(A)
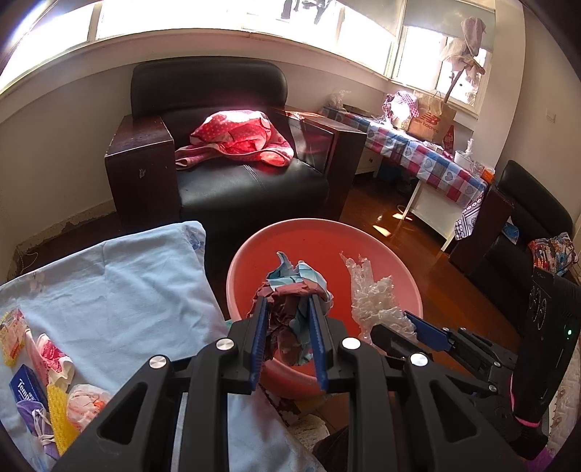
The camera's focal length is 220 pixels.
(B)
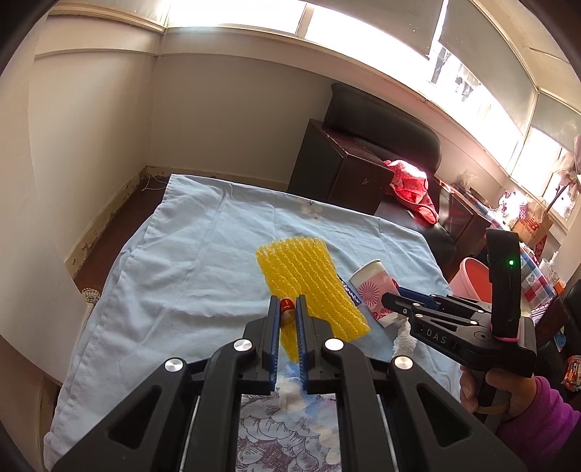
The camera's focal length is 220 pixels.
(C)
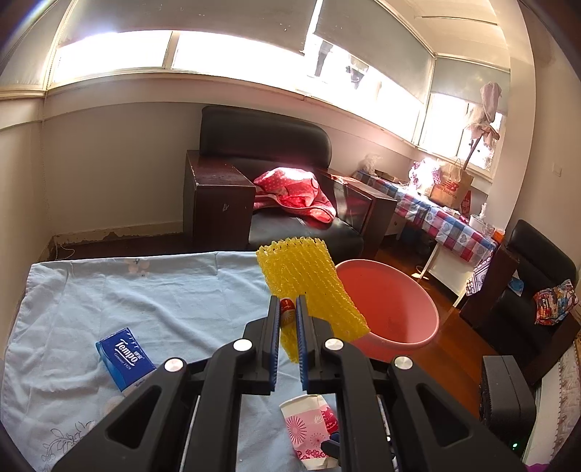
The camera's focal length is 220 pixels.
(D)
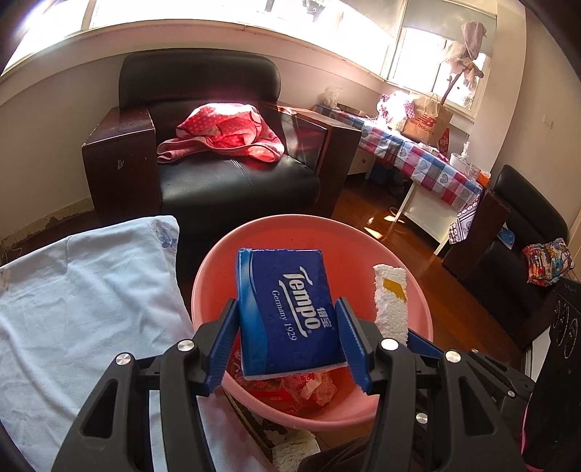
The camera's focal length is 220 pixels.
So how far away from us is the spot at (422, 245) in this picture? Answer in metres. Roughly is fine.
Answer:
about 1.27 metres
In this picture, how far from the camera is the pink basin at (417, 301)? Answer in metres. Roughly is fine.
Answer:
about 0.20 metres
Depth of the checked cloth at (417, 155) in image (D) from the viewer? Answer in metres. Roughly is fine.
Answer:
about 1.08 metres
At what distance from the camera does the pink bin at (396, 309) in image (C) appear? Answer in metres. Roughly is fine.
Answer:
about 0.45 metres
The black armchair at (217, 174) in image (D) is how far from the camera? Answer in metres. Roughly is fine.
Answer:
about 0.64 metres
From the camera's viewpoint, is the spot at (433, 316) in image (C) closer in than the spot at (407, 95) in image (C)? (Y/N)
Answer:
Y
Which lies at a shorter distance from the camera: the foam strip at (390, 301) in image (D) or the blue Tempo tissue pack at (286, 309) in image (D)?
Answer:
the blue Tempo tissue pack
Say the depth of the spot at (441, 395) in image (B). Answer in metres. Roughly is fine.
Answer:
about 0.05 metres
